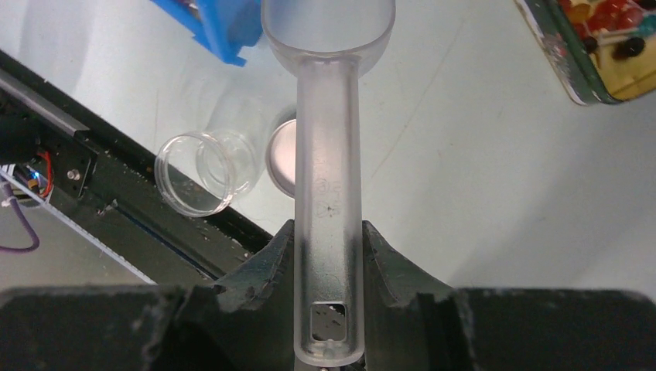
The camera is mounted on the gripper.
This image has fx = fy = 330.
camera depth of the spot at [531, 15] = 26.9 centimetres
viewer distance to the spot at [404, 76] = 31.2 centimetres
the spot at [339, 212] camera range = 12.0 centimetres
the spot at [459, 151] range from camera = 31.3 centimetres
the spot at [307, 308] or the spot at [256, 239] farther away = The spot at [256, 239]
